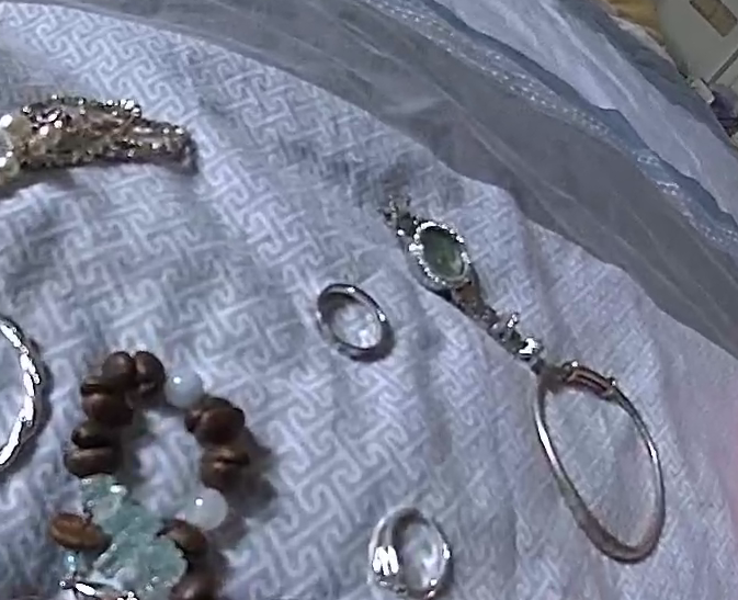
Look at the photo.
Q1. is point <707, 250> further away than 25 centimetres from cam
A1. yep

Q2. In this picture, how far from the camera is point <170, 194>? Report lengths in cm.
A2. 16.2 centimetres

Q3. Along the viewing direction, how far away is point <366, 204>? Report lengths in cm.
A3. 21.1 centimetres

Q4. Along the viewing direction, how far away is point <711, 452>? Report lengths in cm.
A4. 26.0 centimetres

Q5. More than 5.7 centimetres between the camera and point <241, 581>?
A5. yep

